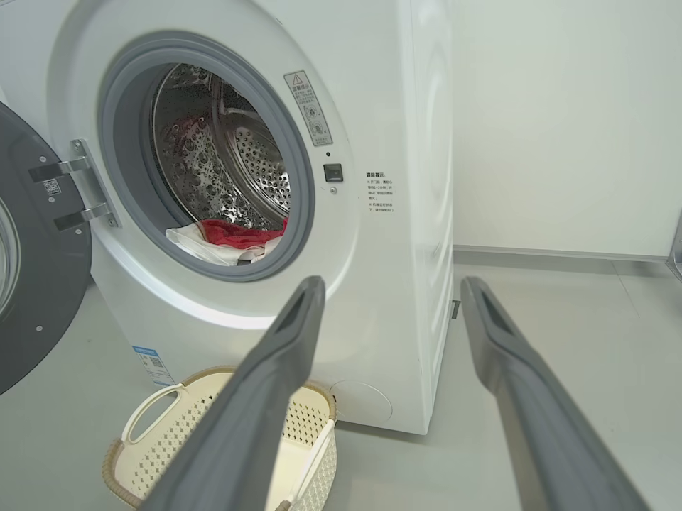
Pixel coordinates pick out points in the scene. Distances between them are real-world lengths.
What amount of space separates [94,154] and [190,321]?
0.279m

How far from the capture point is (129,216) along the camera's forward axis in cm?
55.8

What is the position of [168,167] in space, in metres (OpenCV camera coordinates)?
(-0.284, -0.145, 0.612)

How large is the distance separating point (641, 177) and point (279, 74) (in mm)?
875

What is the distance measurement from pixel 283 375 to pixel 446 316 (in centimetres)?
72.3

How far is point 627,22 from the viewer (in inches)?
26.56

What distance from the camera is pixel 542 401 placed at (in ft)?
0.211

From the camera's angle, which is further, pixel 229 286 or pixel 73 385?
pixel 73 385

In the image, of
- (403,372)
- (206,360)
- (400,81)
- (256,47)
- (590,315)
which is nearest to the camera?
(400,81)

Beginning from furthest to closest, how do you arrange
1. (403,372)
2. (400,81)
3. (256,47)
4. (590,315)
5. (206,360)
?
(590,315) > (206,360) > (403,372) > (256,47) > (400,81)

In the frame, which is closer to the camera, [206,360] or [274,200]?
[206,360]

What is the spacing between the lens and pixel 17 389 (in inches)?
33.52

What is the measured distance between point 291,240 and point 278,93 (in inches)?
6.73

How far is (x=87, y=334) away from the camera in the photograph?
1.047 meters

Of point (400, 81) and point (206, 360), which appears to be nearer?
point (400, 81)

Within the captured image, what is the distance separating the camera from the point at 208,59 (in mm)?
404

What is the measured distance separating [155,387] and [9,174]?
1.628 feet

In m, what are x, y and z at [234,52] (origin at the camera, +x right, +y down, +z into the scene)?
(-0.115, -0.218, 0.399)

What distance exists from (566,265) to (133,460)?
1.112 meters

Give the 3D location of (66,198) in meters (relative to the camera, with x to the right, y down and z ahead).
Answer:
(-0.382, -0.079, 0.519)

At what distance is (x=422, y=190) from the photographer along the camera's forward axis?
43.0 cm

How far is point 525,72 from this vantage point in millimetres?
788

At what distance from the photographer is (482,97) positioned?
844 mm
